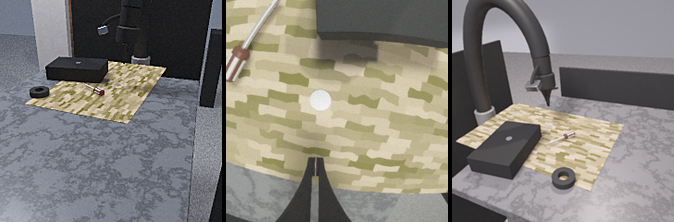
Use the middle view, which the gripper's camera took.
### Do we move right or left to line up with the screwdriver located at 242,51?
To center on the screwdriver located at 242,51, the arm must translate left.

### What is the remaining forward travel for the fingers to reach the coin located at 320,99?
Looking down the gripper's axis, the fingertips are behind the coin located at 320,99 by 84 millimeters.

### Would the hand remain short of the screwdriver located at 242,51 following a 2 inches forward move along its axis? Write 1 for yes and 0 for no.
1

